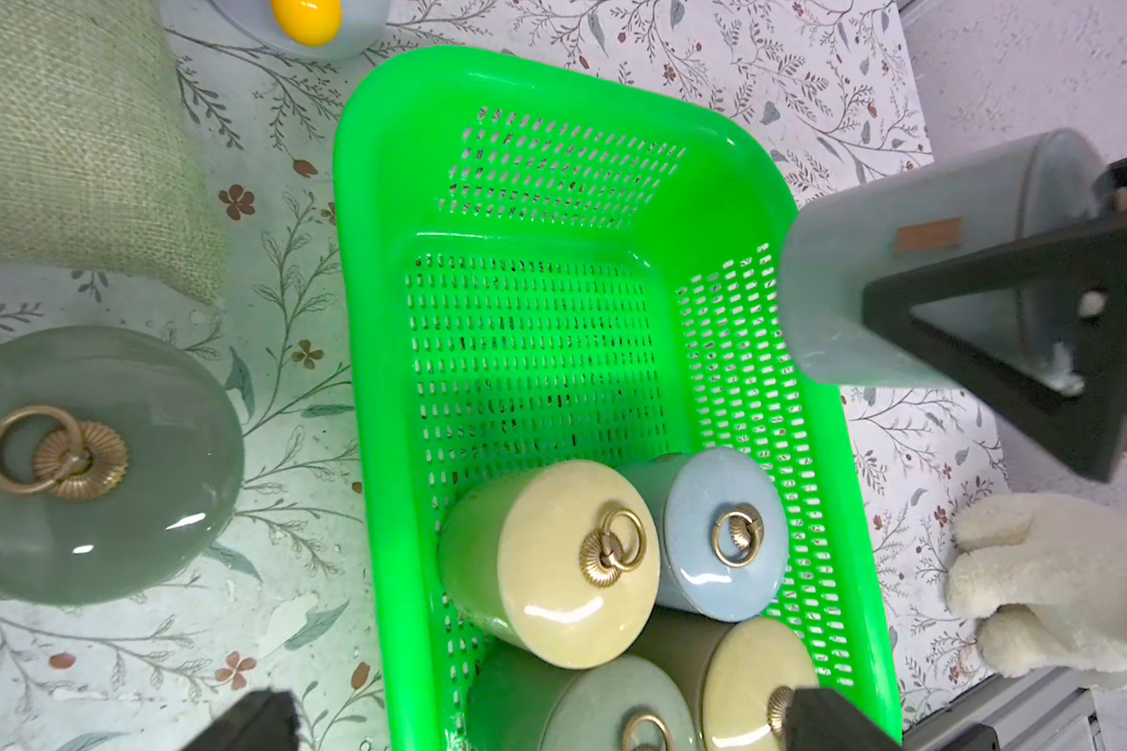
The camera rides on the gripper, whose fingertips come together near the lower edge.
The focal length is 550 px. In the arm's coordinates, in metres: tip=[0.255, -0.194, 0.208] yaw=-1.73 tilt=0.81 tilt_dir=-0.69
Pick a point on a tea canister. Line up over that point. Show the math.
Tea canister: pixel (912, 262)
Going straight down, the gripper lands at: (416, 630)
Gap right in the picture ≈ 0.135 m
Gap up in the picture ≈ 0.111 m
Picture right, in the arm's axes = (cos(yaw), sin(yaw)) = (cos(-1.73), sin(-1.73)) = (-0.159, -0.987)
Picture up, in the arm's axes = (-sin(yaw), cos(yaw)) = (0.987, -0.159)
Move = gap right × picture right + gap up × picture up = 0.135 × (-0.159, -0.987) + 0.111 × (0.987, -0.159) = (0.088, -0.151) m
Target = tip + move = (0.255, -0.194) + (0.088, -0.151) = (0.343, -0.345) m
Length of the move = √(0.088² + (-0.151)²) = 0.175 m
Lined up before moving (within 0.02 m)? 0.175 ≥ 0.02, so no
